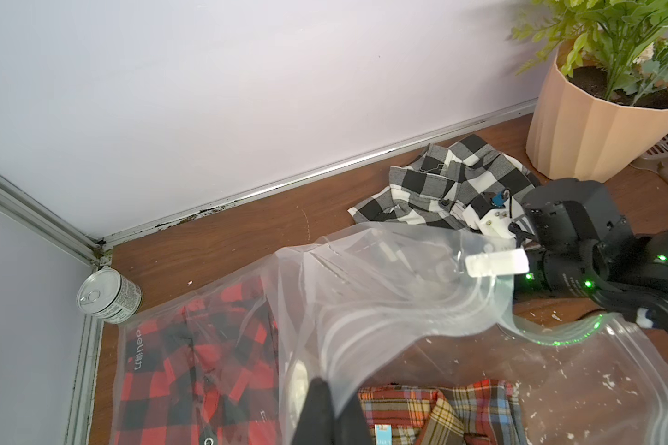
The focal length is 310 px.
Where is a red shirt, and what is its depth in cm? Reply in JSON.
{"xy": [191, 367], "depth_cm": 48.2}
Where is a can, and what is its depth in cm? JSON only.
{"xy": [109, 295], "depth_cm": 51.4}
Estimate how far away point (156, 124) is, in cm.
50.9
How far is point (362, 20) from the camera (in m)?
0.476
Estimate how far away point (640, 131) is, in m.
0.434
